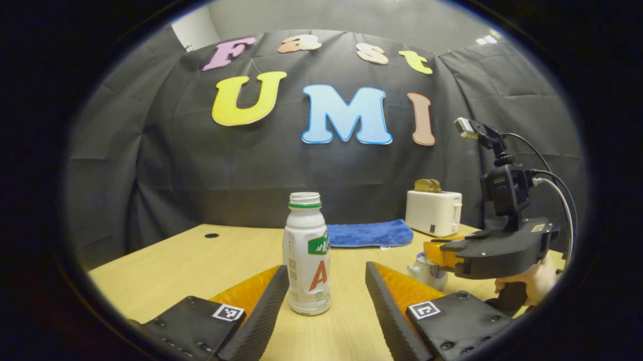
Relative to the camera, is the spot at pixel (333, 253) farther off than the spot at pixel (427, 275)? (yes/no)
yes
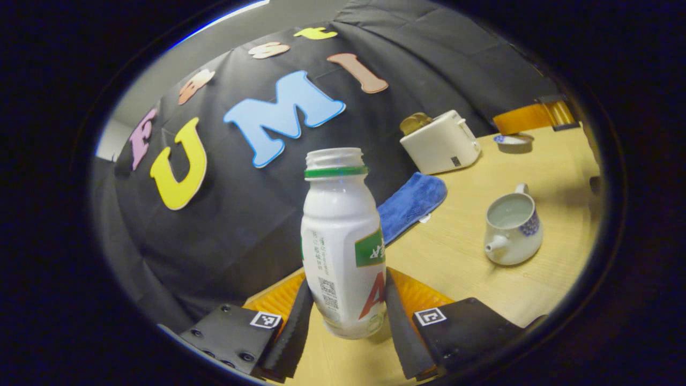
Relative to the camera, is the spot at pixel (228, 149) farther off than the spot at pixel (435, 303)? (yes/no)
yes
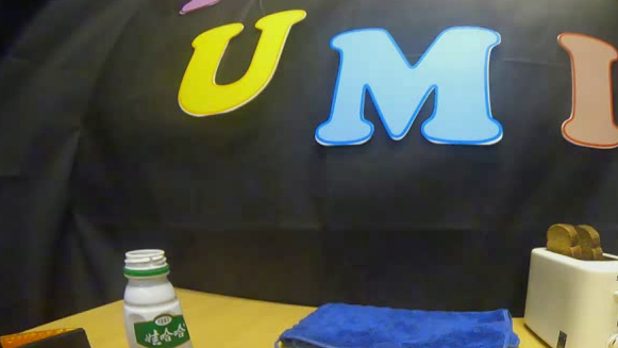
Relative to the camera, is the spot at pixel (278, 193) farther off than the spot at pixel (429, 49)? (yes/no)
yes
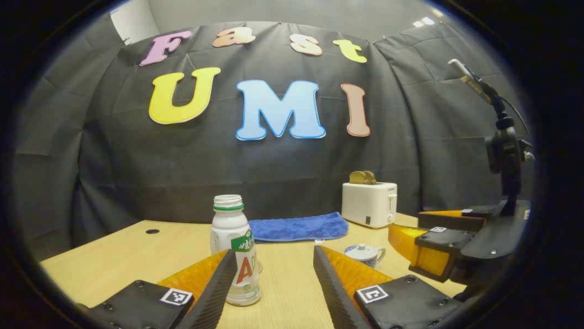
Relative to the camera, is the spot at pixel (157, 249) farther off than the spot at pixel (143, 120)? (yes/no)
no
